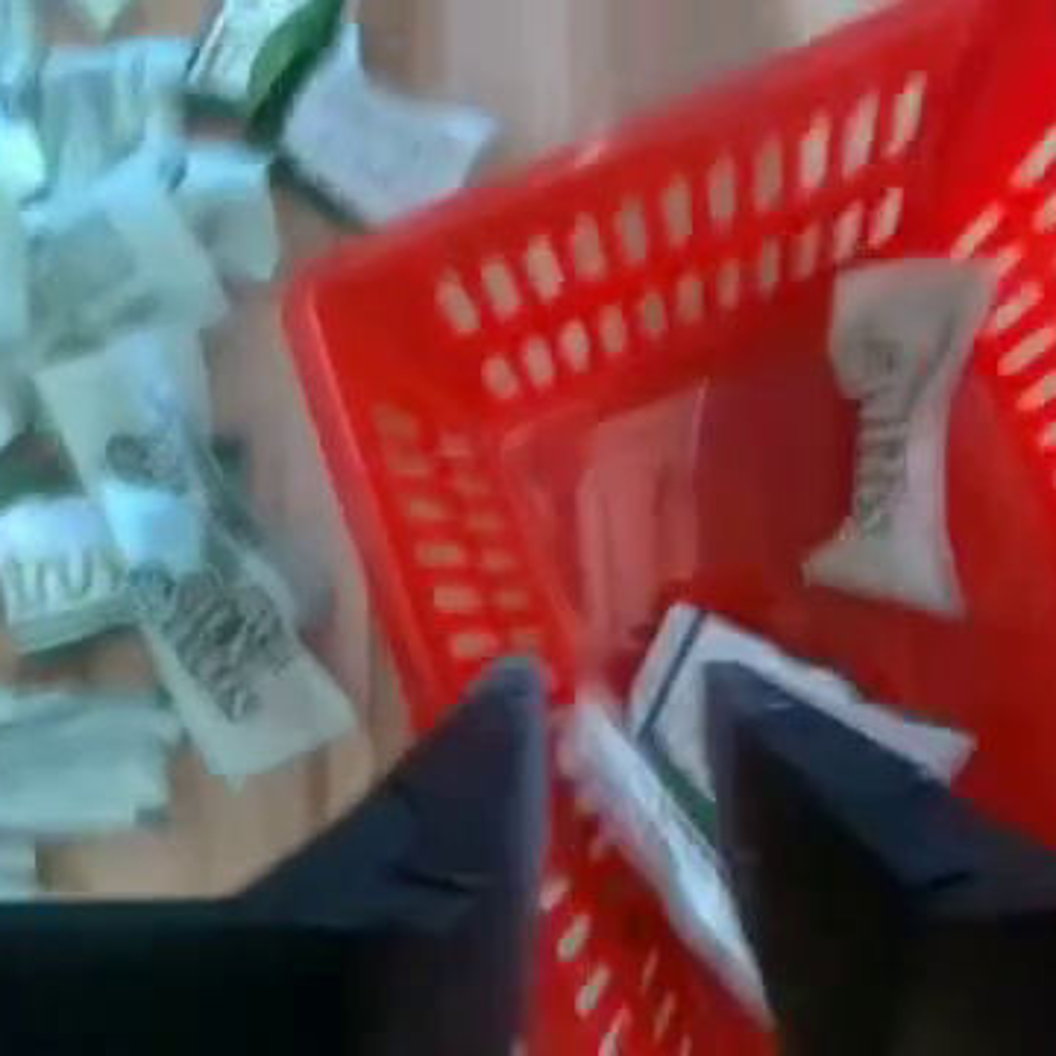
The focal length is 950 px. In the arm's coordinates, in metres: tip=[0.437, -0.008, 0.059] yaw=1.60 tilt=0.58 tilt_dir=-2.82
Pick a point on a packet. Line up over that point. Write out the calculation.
Packet: pixel (652, 755)
Spot straight below the gripper: (665, 699)
Error right in the image ~ -0.002 m
Error up in the image ~ -0.010 m
Image right, in the arm's axes = (cos(yaw), sin(yaw)) = (cos(1.60), sin(1.60)) = (-0.029, 1.000)
Image up, in the arm's axes = (-sin(yaw), cos(yaw)) = (-1.000, -0.029)
Move = error right * image right + error up * image up = -0.002 * (-0.029, 1.000) + (-0.010) * (-1.000, -0.029) = (0.010, -0.002) m
Target = tip + move = (0.437, -0.008) + (0.010, -0.002) = (0.447, -0.010) m
Length of the move = sqrt(0.010**2 + (-0.002)**2) = 0.010 m
Already lined up (within 0.02 m)? 0.010 < 0.02, so yes
